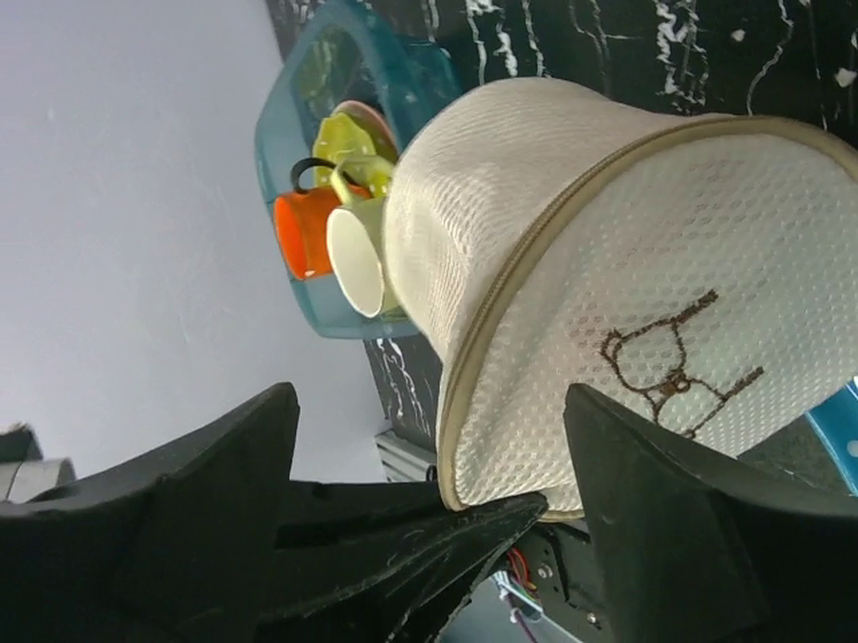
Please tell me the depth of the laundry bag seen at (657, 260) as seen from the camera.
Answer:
15.8cm
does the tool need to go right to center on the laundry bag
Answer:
yes
